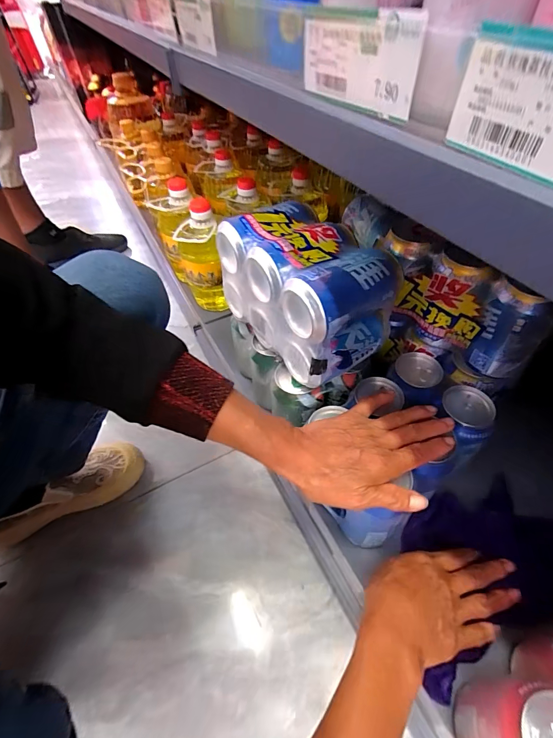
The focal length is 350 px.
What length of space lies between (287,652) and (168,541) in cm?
21.7

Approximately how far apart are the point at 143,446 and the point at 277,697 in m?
0.405

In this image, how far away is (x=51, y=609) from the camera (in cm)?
48.8

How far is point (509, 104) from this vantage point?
0.126 meters

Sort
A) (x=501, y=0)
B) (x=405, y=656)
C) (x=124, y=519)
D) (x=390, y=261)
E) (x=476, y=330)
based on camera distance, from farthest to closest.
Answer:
1. (x=124, y=519)
2. (x=476, y=330)
3. (x=390, y=261)
4. (x=405, y=656)
5. (x=501, y=0)

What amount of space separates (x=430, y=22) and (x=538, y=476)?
0.475 m

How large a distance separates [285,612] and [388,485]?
29.3 cm

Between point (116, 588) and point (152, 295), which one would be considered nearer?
point (152, 295)

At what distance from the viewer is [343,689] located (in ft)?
0.793

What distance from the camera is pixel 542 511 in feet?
1.321

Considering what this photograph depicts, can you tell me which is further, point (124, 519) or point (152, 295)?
point (124, 519)

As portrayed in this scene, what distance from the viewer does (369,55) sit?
0.569 feet

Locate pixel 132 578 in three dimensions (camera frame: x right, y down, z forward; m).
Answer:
(-0.198, 0.291, 0.506)

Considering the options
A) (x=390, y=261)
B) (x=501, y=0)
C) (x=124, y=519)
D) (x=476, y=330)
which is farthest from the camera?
(x=124, y=519)

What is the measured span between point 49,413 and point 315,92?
0.379 m

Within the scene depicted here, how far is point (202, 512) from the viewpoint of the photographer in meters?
0.560

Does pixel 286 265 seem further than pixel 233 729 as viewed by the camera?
No

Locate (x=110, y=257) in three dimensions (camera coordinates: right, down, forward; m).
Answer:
(-0.167, -0.113, 0.363)

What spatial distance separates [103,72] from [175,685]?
5.774 ft

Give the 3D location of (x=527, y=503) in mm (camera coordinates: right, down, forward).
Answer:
(298, 158, 409)

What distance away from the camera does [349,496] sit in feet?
0.957

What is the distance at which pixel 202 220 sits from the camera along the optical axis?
56.3cm

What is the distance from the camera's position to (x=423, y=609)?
0.963 ft
